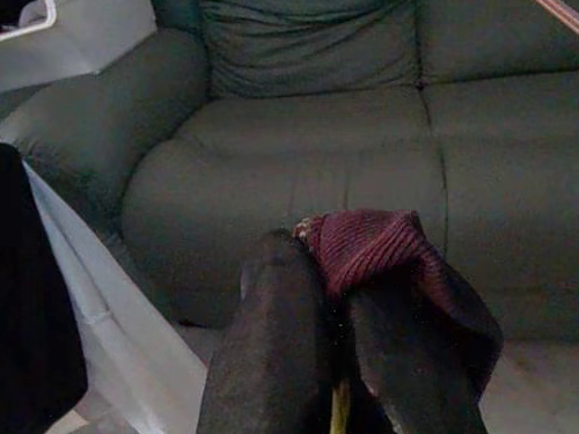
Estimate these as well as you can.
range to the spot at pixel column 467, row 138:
80.2 cm
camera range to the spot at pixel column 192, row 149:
87.3 cm
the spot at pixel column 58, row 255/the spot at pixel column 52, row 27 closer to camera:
the spot at pixel column 58, row 255
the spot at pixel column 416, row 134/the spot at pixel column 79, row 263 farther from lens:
the spot at pixel column 416, row 134
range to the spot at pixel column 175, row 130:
95.9 cm
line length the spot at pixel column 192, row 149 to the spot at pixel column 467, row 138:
48.5 cm
